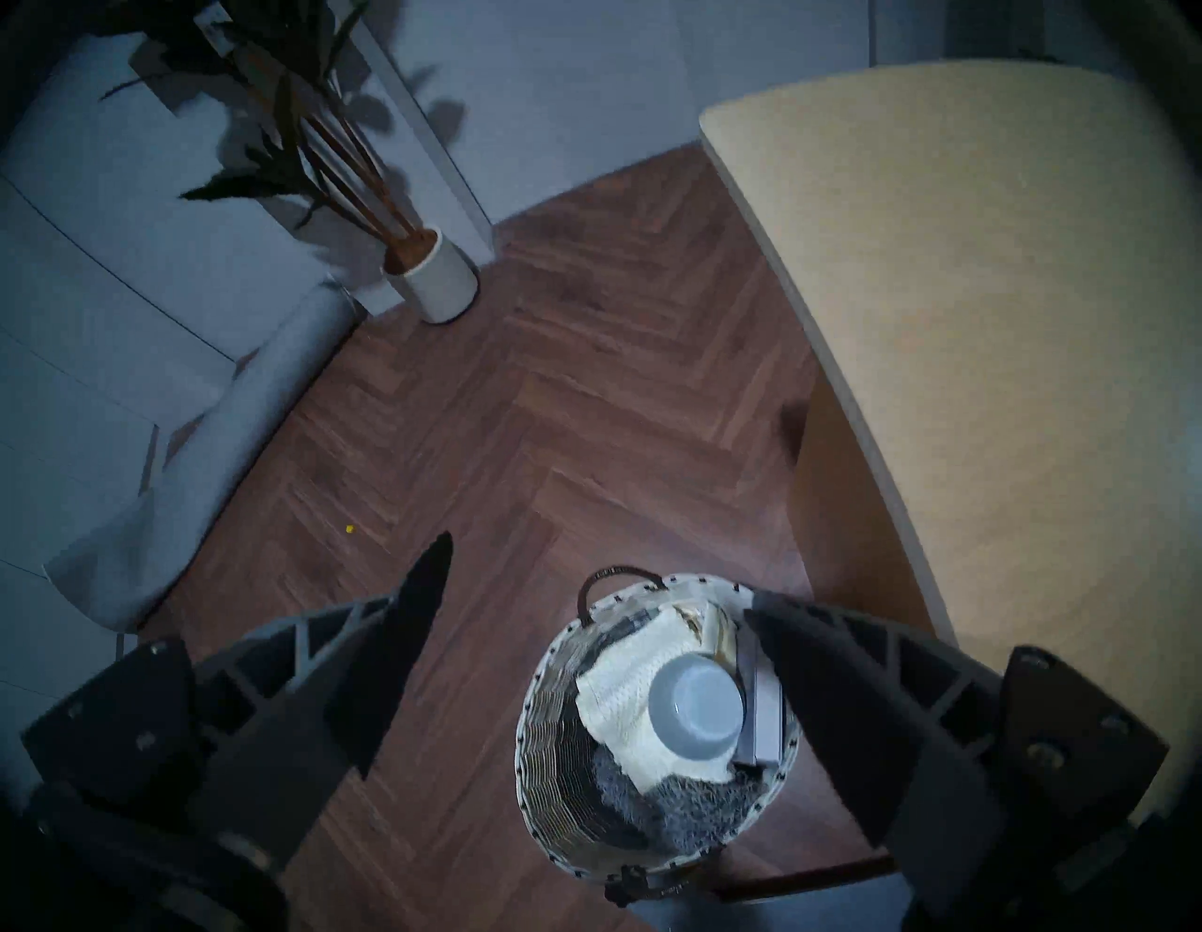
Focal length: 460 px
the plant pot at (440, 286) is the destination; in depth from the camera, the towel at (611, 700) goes farther
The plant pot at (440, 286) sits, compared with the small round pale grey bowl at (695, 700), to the left in the photo.
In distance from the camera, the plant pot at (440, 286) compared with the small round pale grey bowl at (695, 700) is farther.
